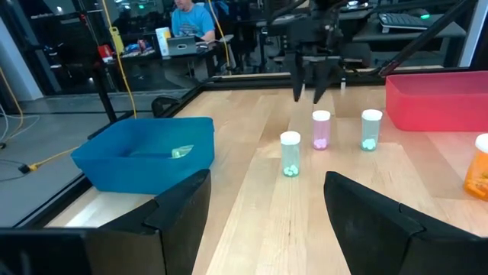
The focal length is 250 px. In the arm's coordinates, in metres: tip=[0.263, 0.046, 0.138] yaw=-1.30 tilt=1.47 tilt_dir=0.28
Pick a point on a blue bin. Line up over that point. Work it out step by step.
Blue bin: at (127, 163)
Where the gripper would land: below the image
Gap right in the image ≈ -0.177 m
Gap up in the image ≈ 0.187 m
Image right, in the arm's axes = (cos(yaw), sin(yaw)) = (cos(-1.30), sin(-1.30)) = (0.267, -0.964)
Image up, in the arm's axes = (-sin(yaw), cos(yaw)) = (0.964, 0.267)
Move = gap right · image right + gap up · image up = -0.177 · (0.267, -0.964) + 0.187 · (0.964, 0.267) = (0.133, 0.221) m
New position = tip + move = (0.263, 0.046) + (0.133, 0.221) = (0.396, 0.267) m
Length of the move = √(0.133² + 0.221²) = 0.258 m
Lined up already (within 0.02 m)? 0.258 ≥ 0.02, so no
